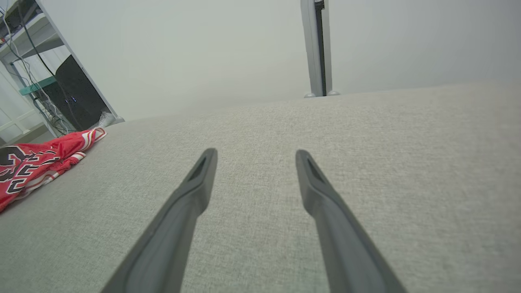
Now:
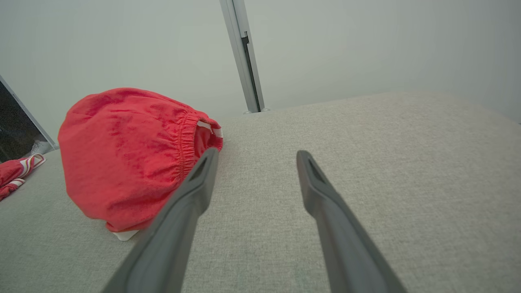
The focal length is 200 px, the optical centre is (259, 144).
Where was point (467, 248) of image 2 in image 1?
out of view
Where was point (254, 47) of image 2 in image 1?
[330, 13]
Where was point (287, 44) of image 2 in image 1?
[374, 9]
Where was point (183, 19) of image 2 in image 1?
out of view
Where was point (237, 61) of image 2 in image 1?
[307, 32]
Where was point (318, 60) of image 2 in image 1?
[413, 30]
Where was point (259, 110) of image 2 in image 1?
[324, 93]
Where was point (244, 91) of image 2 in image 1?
[310, 69]
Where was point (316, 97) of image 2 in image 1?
[401, 80]
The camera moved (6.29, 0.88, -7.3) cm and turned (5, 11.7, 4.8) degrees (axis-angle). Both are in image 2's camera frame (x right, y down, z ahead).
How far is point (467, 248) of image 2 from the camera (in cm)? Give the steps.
Same point in image 1: out of view, so can't triangulate
Depth by eye ≈ 14.6 cm
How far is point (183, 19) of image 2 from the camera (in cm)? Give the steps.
Same point in image 1: out of view, so can't triangulate
Depth by eye ≈ 59.9 cm
